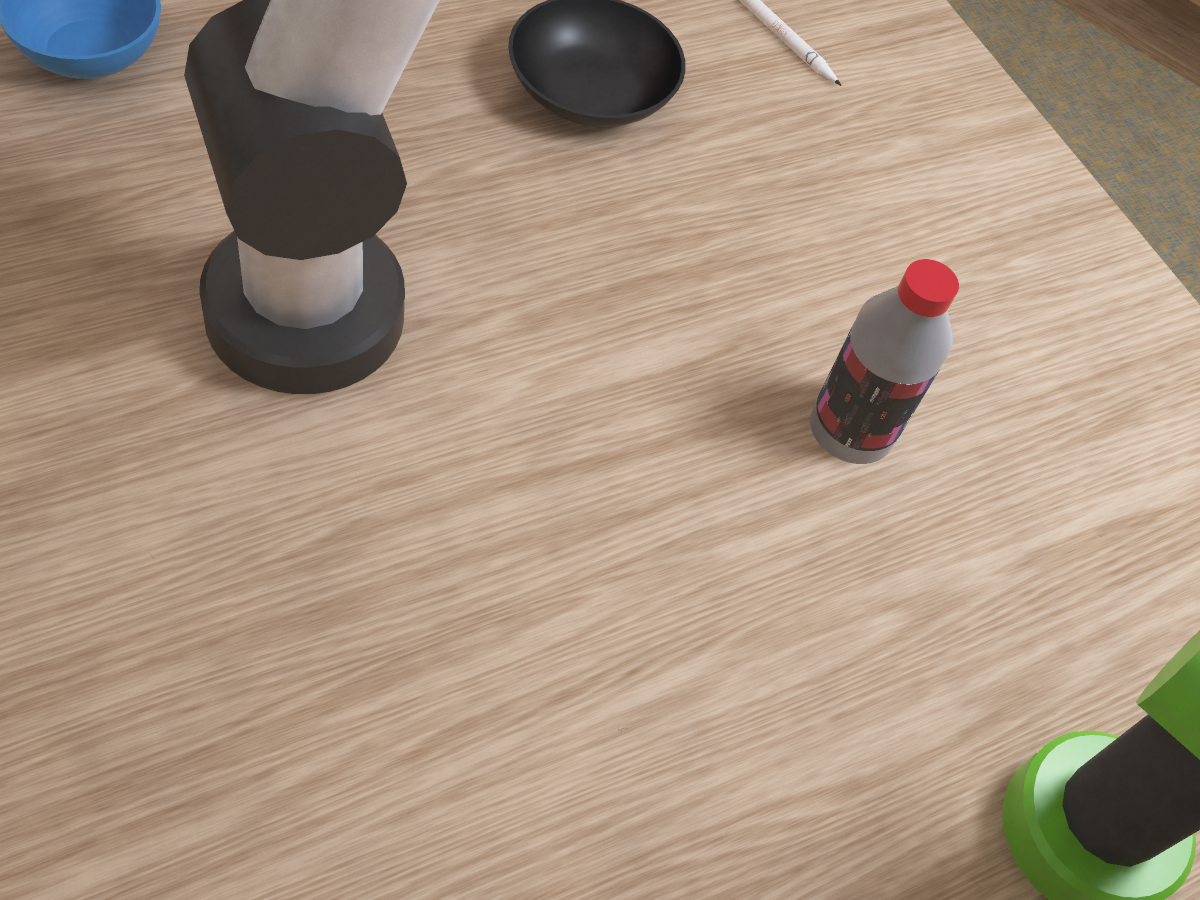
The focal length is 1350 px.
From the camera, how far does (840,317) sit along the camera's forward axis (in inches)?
35.33

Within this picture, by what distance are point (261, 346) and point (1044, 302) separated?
527 millimetres

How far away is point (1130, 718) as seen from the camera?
2.513ft

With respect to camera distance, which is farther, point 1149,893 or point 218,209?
point 218,209

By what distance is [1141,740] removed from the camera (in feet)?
2.049

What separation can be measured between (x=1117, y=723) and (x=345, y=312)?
502mm

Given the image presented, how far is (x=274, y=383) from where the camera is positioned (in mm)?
790

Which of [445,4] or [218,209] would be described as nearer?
[218,209]

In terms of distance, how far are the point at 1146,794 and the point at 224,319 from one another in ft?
1.801

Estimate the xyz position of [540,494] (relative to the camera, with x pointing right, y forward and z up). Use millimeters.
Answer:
(-35, 789, -26)

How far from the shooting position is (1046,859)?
0.680 meters

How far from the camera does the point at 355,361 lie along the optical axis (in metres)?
0.790

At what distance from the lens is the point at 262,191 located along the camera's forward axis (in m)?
0.661

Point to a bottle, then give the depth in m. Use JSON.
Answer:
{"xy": [886, 365], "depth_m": 0.754}

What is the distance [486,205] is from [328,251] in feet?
0.693

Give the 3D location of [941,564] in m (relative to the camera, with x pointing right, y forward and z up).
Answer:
(0.203, 0.803, -0.068)

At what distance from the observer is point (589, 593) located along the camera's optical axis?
2.490 ft
